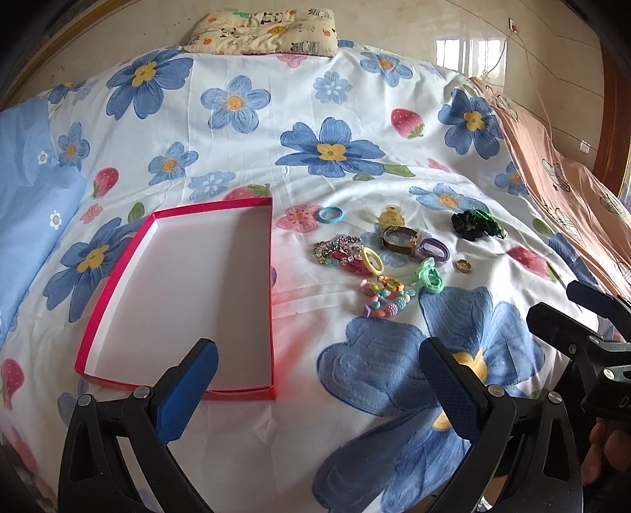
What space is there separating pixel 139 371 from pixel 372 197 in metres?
0.437

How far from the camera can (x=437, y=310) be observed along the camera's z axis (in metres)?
0.226

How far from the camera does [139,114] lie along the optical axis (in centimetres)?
41.0

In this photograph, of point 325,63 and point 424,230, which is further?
point 325,63

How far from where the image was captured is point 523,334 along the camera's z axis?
0.194 m

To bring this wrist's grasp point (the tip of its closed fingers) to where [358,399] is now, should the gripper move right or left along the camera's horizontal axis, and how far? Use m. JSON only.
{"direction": "right", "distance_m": 0.029}

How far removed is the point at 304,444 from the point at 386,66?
87.8cm

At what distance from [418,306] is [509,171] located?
0.642 meters

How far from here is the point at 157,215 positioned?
33.7 centimetres

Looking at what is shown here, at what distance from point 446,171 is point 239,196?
1.819 feet

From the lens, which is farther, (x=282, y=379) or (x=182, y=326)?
(x=182, y=326)

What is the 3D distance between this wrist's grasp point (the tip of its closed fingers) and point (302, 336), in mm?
91

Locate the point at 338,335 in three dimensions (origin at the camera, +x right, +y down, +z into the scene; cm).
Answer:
(1.7, 5.9, 21.6)

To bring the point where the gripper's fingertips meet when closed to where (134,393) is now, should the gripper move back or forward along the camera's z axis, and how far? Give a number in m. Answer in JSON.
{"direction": "back", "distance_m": 0.073}

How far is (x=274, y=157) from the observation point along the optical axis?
565 millimetres

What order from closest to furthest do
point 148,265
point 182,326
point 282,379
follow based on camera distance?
1. point 282,379
2. point 182,326
3. point 148,265

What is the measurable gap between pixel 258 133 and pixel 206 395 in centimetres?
60.7

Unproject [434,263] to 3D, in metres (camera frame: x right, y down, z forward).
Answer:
(0.138, -0.009, 0.271)

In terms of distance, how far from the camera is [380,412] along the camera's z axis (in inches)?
6.02

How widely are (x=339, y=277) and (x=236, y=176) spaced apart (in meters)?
0.378

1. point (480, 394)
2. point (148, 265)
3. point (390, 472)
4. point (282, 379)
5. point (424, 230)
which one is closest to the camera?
point (480, 394)

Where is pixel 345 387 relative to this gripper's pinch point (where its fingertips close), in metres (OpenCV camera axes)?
(0.020, 0.054, 0.039)

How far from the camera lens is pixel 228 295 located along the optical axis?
0.249 meters

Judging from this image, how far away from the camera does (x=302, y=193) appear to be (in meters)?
0.440

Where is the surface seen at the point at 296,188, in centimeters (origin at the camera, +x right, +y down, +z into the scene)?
(-4.5, -15.8, 45.3)

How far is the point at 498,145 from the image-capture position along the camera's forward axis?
558mm

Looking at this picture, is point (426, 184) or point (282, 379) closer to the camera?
point (282, 379)
